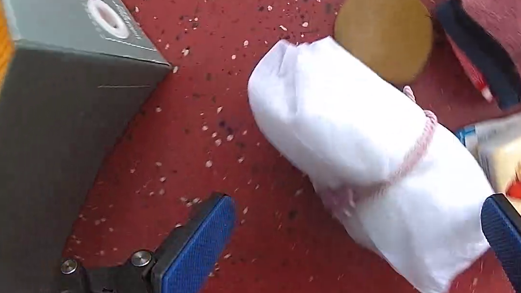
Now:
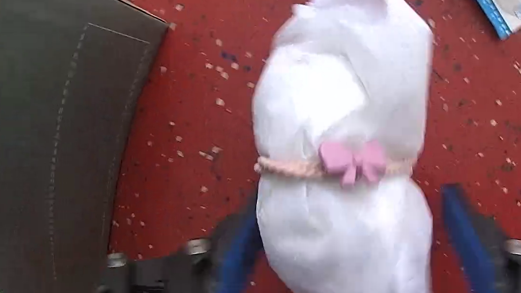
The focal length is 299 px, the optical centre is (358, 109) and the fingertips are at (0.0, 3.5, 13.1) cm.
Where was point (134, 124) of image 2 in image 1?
[118, 147]
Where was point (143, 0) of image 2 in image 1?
[149, 21]
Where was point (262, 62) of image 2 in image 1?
[257, 145]
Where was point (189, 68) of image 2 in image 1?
[185, 122]
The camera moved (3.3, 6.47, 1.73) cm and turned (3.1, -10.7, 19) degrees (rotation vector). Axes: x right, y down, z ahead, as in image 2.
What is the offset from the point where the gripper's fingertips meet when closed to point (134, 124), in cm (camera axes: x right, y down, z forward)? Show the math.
In image 1: (118, 147)
Lens distortion: too large to triangulate
Depth ≈ 14.6 cm
Right of the camera ≈ -13.8 cm
Down from the camera ≈ 0.9 cm
Offset = (right, down, depth) - fingertips = (-13.8, 0.9, 14.6) - (0.0, 3.5, 13.1) = (-13.8, -2.6, 1.5) cm
Between the fingers? no
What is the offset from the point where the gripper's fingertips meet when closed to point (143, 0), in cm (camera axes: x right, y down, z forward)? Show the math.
In image 1: (149, 21)
Lens distortion: too large to triangulate
Depth ≈ 14.7 cm
Right of the camera ≈ -13.8 cm
Down from the camera ≈ -7.0 cm
Offset = (right, down, depth) - fingertips = (-13.8, -7.0, 14.7) - (0.0, 3.5, 13.1) = (-13.8, -10.5, 1.6) cm
Between the fingers? no
